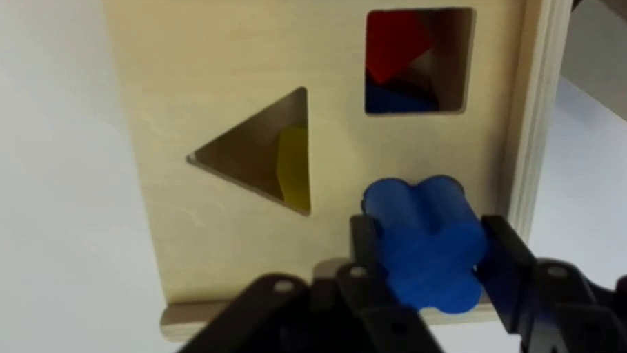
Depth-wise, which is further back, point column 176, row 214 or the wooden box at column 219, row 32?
point column 176, row 214
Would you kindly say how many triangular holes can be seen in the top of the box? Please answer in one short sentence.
There is one triangular hole.
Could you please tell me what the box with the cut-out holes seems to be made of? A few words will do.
Light-coloured wood
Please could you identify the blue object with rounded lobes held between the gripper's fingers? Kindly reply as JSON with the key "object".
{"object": "toy block"}
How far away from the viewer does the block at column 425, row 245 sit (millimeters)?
152 mm
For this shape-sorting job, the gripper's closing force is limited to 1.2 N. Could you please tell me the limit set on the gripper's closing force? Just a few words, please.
1.2 N
